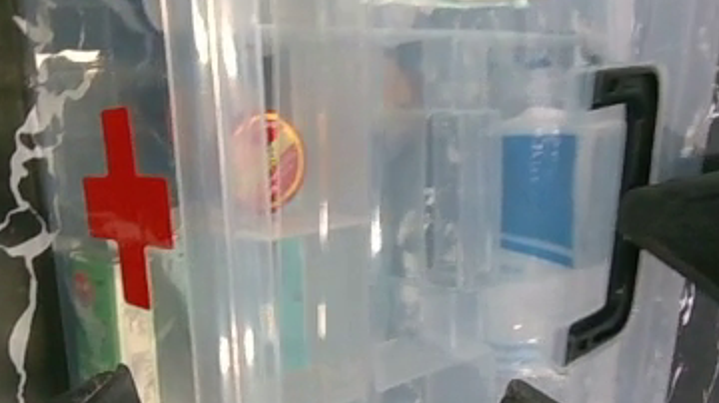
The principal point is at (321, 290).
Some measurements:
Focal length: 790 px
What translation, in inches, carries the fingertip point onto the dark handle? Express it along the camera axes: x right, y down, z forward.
(3.3, -2.9, 2.2)
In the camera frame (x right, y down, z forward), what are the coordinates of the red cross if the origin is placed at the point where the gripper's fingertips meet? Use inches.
(-2.1, -1.6, 2.9)
